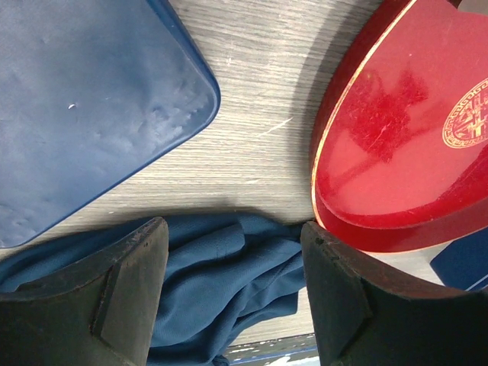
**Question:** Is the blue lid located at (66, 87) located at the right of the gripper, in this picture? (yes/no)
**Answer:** No

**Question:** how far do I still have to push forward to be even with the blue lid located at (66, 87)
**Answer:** 2.1 inches ahead.

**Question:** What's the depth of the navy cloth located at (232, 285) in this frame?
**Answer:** About 10.4 inches from the camera.

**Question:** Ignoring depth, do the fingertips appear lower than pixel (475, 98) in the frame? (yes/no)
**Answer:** Yes.

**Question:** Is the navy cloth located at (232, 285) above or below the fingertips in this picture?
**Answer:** In the picture, the navy cloth located at (232, 285) is below the fingertips.

